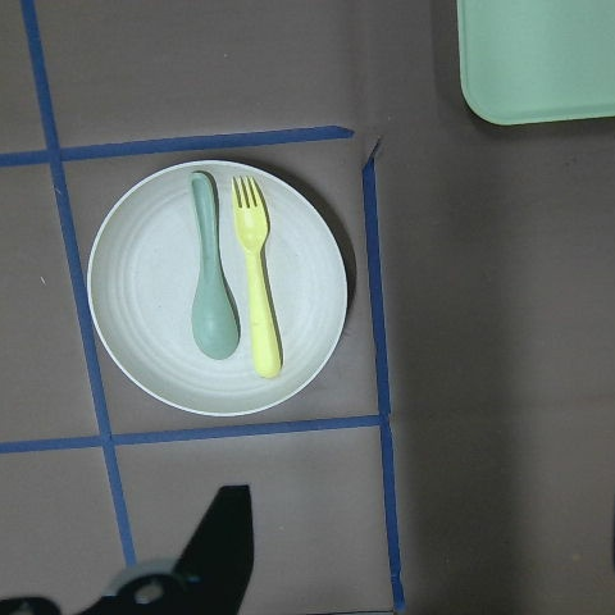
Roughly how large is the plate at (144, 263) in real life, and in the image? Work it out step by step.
Physical size ~ 20.4 cm
Opposite edges: (159, 171), (275, 404)
Size in the image = sqrt((275 - 159)**2 + (404 - 171)**2) = 260 px
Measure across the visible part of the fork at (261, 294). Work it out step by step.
Physical size ~ 16.3 cm
Opposite edges: (245, 177), (273, 377)
Size in the image = sqrt((273 - 245)**2 + (377 - 177)**2) = 202 px
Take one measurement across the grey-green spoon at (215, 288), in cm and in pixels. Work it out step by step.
Physical size ~ 13.5 cm
Opposite edges: (214, 190), (216, 357)
Size in the image = sqrt((216 - 214)**2 + (357 - 190)**2) = 167 px
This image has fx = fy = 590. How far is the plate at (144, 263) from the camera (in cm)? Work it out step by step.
Distance = focal length * physical size / size in the image = 590 * 20.4 / 260 = 46.3 cm
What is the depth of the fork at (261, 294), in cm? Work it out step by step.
Distance = focal length * physical size / size in the image = 590 * 16.3 / 202 = 47.6 cm
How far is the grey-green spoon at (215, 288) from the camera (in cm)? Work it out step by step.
Distance = focal length * physical size / size in the image = 590 * 13.5 / 167 = 47.7 cm
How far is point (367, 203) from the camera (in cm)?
46.8
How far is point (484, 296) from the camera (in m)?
0.486
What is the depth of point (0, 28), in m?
0.432
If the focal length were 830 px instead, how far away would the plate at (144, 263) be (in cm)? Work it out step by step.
Distance = focal length * physical size / size in the image = 830 * 20.4 / 260 = 65.1 cm
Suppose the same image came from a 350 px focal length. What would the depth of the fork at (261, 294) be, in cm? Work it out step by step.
Distance = focal length * physical size / size in the image = 350 * 16.3 / 202 = 28.2 cm
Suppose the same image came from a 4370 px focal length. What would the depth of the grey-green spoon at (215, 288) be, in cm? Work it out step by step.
Distance = focal length * physical size / size in the image = 4370 * 13.5 / 167 = 353.3 cm
